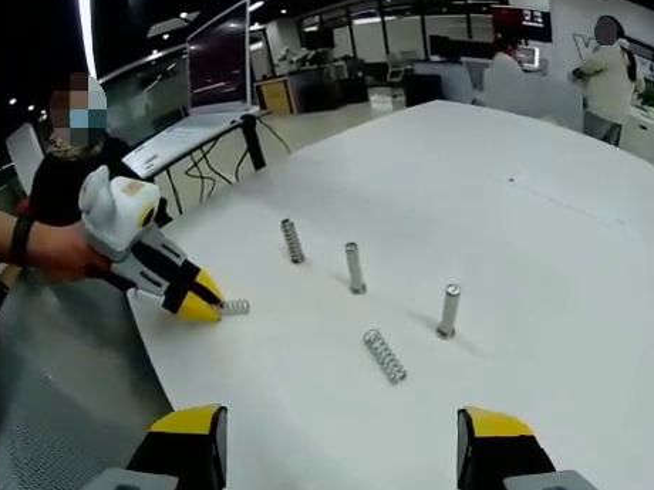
**Depth to the surface at x=330, y=371, please.
(A) 1.4 feet
(B) 0.8 feet
(C) 0.5 feet**
(B)

**Depth to the surface at x=405, y=53, please.
(A) 5.2 feet
(B) 8.9 feet
(C) 15.1 feet**
(C)

**Depth to the surface at x=81, y=270, please.
(A) 0.2 feet
(B) 0.1 feet
(C) 0.8 feet
(D) 0.4 feet**
(C)

**Depth to the surface at x=334, y=49, please.
(A) 7.4 feet
(B) 15.9 feet
(C) 34.1 feet
(D) 73.0 feet**
(B)

